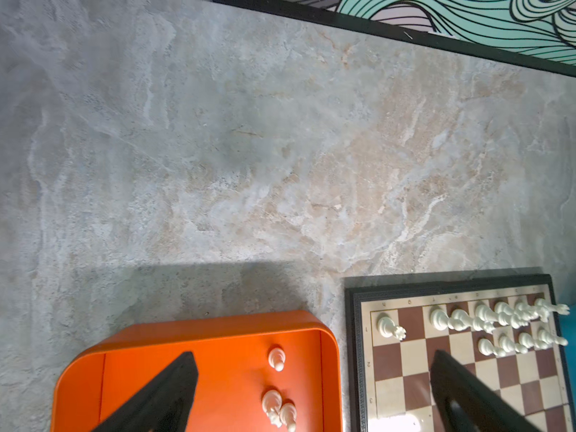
How wide is the bare brown square at x=387, y=353 from the gripper's point of view? 1.2 in.
Where along the depth axis is the white pawn at x=387, y=327, counting from the camera? 9.4 in.
What distance separates the board at x=528, y=378 from the camera? 11.3 in.
